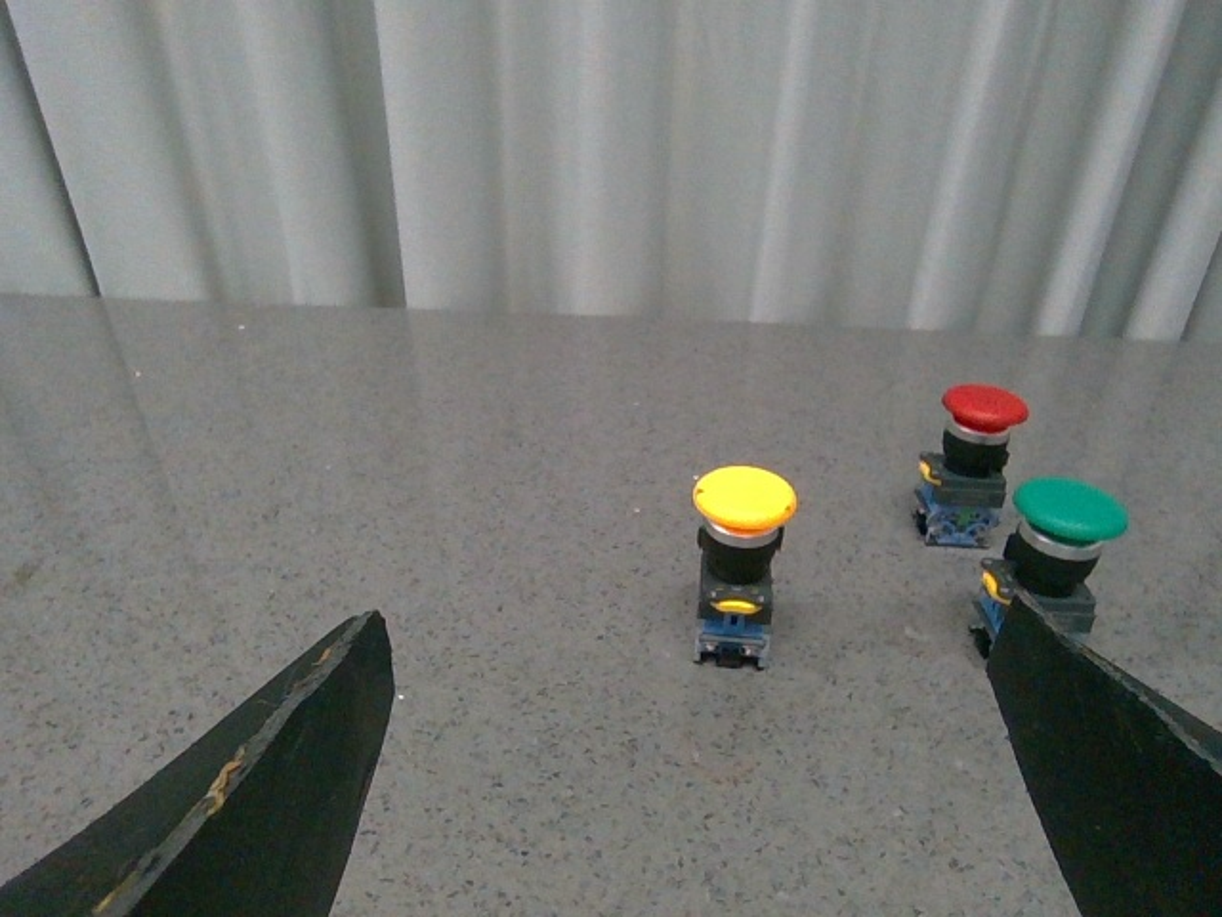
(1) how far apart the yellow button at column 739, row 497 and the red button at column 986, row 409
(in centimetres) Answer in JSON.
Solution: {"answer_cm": 14.7}
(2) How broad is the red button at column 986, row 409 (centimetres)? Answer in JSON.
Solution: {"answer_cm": 3.6}
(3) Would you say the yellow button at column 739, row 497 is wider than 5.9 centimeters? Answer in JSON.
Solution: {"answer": false}
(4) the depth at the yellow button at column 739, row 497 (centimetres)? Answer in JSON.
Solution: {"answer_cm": 28.4}
